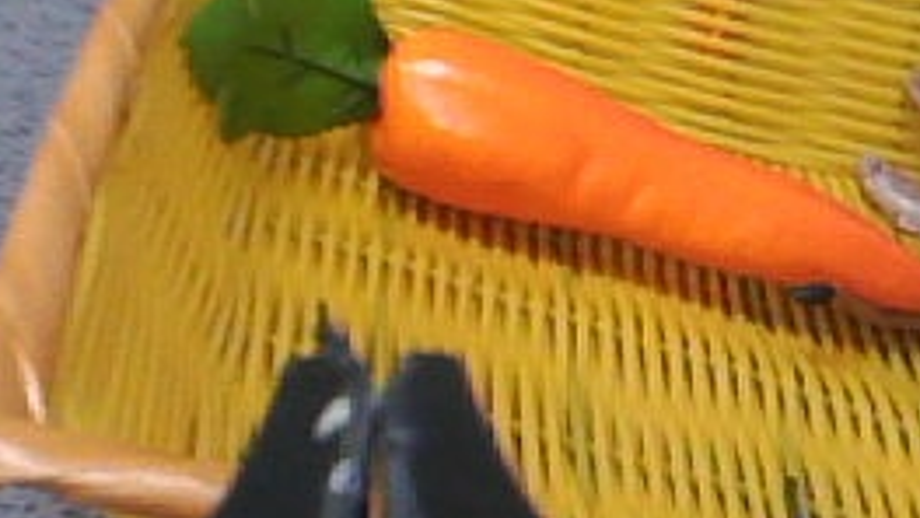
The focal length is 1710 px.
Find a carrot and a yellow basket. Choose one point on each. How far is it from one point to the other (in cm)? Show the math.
Carrot: at (487, 131), depth ≈ 39.5 cm
Yellow basket: at (704, 432), depth ≈ 36.2 cm
Gap in the image plane ≈ 7.5 cm
Depth gap = 39.5 - 36.2 = 3.3 cm
Total distance = √(gap in the image plane² + depth gap²) = √(7.5² + 3.3²) = 8.2 cm
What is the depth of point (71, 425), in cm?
25.2
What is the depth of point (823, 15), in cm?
47.8
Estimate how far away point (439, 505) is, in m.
0.091
